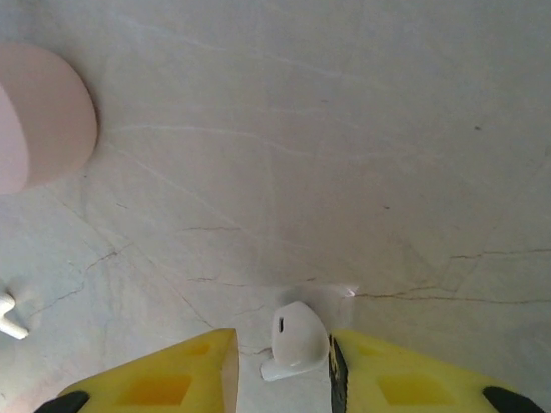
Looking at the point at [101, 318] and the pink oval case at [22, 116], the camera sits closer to the pink oval case at [22, 116].
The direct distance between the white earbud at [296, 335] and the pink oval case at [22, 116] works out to 9 centimeters.
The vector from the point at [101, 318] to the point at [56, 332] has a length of 5 centimeters.
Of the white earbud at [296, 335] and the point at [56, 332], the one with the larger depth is the point at [56, 332].
